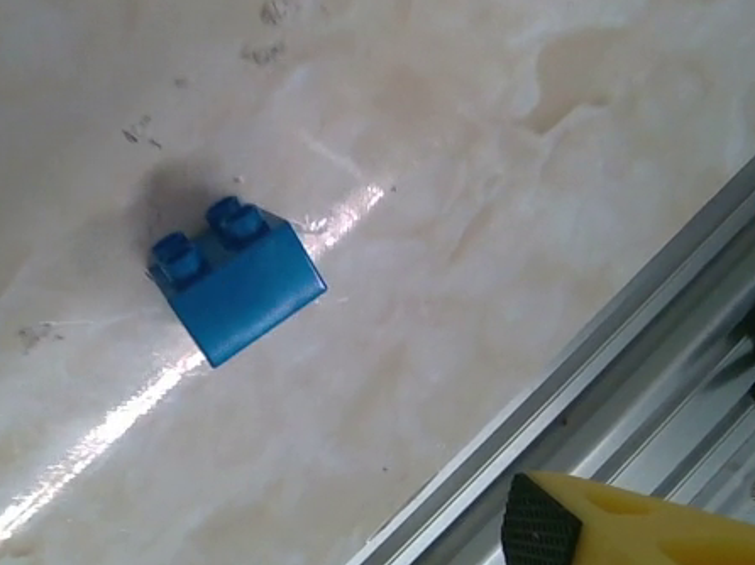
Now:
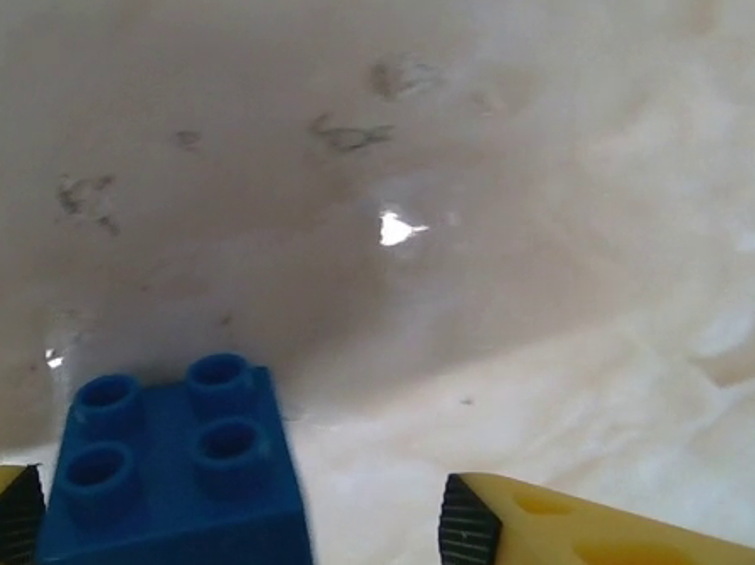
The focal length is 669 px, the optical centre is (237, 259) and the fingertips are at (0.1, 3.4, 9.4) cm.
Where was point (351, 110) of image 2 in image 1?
[258, 38]
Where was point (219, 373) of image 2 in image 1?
[227, 214]
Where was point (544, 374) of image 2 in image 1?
[432, 159]
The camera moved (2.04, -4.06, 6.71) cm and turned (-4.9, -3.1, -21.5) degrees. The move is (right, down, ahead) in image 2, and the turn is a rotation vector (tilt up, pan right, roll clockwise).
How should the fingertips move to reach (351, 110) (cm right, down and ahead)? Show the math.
Match in image 1: (258, 38)
Lens distortion: small
Corrected for the turn = (258, 38) rotated by (4.9, 3.1, 21.5) degrees = (388, 3)
Parallax in y = 3 − 110 = -107 px
Pixels from centre = 3 − 259 = -256 px
Depth = (focal length × move down − pixels from centre × move ahead) / parallax = (669 × (-4.06) − (-256) × 6.71) / (-107) = (-2716.14 − (-1717.76)) / (-107) = -998.38 / (-107) = 9.3 cm
Right of the camera = (x − centre x) × depth / focal length = (351 − 237) × 9.3 / 669 = 1.6 cm
Down from the camera = (y − centre y) × depth / focal length = (110 − 259) × 9.3 / 669 = -2.1 cm
From the fingertips = (right, down, depth) − fingertips = (1.6, -2.1, 9.3) − (0.1, 3.4, 9.4) = (1.5, -5.5, -0.1) cm
Is that point where the fingertips would close? no
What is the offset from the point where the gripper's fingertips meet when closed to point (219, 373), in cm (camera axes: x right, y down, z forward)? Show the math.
Match in image 1: (227, 214)
Lens distortion: small
Corrected for the turn = (227, 214) rotated by (4.9, 3.1, 21.5) degrees = (291, 164)
Parallax in y = 164 − 373 = -209 px
Pixels from centre = 164 − 259 = -95 px
Depth = (focal length × move down − pixels from centre × move ahead) / parallax = (669 × (-4.06) − (-95) × 6.71) / (-209) = (-2716.14 − (-637.45)) / (-209) = -2078.69 / (-209) = 9.9 cm
Right of the camera = (x − centre x) × depth / focal length = (219 − 237) × 9.9 / 669 = -0.3 cm
Down from the camera = (y − centre y) × depth / focal length = (373 − 259) × 9.9 / 669 = 1.7 cm
From the fingertips = (right, down, depth) − fingertips = (-0.3, 1.7, 9.9) − (0.1, 3.4, 9.4) = (-0.4, -1.7, 0.5) cm
Is that point where the fingertips would close? maybe
